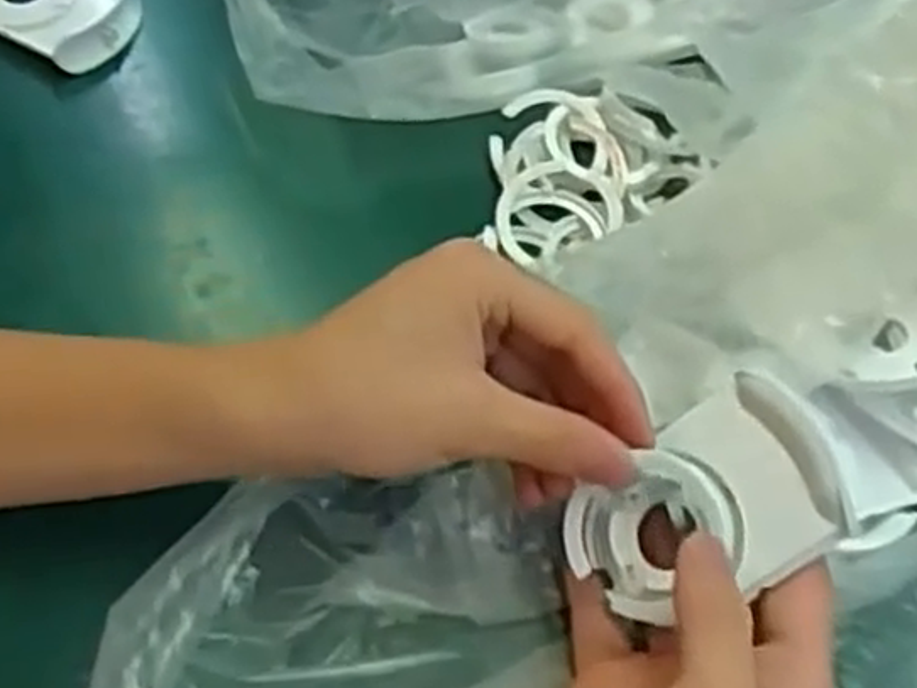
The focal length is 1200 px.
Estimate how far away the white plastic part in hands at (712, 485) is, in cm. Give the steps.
Endpoints: (575, 577), (811, 407)
True size ≈ 9.0 cm
Size in pixels = sqrt((811 - 575)^2 + (577 - 407)^2) = 291 px
Distance = focal length * true size / size in pixels = 1200 * 9.0 / 291 = 37.1 cm
